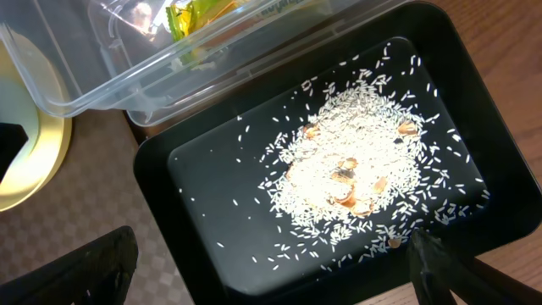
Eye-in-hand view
(1) Could you check if the rice crumbs @ (356, 174) is closer to the camera than 10 cm?
Solution: Nope.
(2) At what distance from the camera does the black tray @ (212, 220) appear? [cm]
Solution: 26
(3) Camera distance of pixel (401, 75)? [cm]
Solution: 23
(4) please estimate depth for pixel (261, 221)
[cm]
Solution: 25
(5) Please report the distance between the lens and pixel (172, 176). [cm]
Solution: 26
